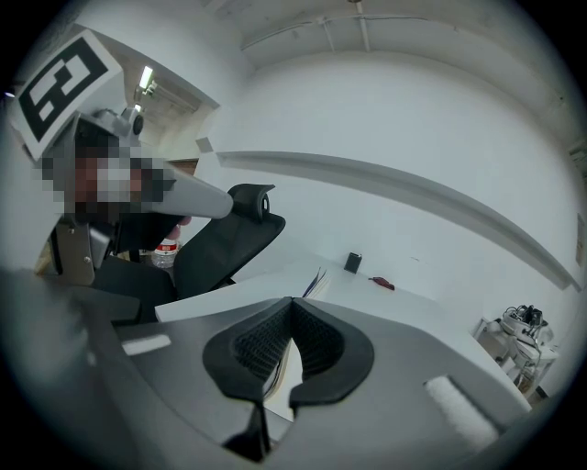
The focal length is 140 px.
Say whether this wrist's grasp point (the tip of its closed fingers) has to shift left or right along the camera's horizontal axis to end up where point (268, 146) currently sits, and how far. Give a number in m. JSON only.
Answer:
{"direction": "left", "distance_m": 0.507}

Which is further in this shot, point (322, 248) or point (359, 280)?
point (322, 248)

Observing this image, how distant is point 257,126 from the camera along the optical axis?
2780 mm

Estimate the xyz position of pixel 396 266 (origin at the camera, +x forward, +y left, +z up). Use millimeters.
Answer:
(1777, -1520, -509)

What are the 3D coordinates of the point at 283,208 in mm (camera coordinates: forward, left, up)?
(2637, 182, 441)

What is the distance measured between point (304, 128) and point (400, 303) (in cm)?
298.6

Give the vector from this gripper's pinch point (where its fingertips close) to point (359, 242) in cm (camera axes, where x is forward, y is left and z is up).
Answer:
(193.1, -100.9, -11.0)

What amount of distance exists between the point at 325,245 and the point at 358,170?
4.457 feet

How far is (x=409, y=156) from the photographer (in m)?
1.532

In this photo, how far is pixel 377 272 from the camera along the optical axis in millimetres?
1889

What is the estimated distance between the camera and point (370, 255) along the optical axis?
1.952m

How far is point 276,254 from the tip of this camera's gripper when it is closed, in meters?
2.598

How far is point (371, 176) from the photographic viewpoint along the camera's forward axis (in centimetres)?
198.9

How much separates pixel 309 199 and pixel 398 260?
172.5cm

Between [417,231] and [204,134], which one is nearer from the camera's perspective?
[417,231]

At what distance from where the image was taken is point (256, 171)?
2991 mm

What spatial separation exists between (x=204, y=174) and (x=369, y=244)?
431.8cm

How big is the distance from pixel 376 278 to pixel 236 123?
4737 mm

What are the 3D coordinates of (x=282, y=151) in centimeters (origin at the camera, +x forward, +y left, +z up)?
(243.9, 19.8, 150.8)

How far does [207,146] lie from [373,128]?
13.615 feet

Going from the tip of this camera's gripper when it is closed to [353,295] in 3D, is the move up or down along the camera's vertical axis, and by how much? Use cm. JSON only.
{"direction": "down", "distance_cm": 46.0}

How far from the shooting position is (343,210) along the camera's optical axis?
2166 millimetres

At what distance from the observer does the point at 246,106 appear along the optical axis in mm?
3034

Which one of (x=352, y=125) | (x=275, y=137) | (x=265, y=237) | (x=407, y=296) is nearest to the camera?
(x=265, y=237)

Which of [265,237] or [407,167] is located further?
[407,167]

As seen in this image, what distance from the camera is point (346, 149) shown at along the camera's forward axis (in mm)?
1943

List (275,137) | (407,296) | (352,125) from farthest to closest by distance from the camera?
(275,137) > (352,125) > (407,296)
